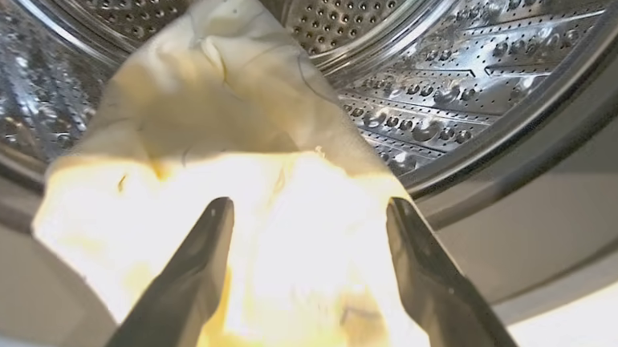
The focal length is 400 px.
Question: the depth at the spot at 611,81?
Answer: Around 5.7in

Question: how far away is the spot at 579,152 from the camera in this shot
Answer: Around 6.1in

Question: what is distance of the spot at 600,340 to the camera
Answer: Around 8.0in

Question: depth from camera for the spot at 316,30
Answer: Around 16.6in

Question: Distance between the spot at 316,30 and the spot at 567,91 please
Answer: Around 12.0in

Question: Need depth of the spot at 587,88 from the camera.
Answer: Around 6.1in

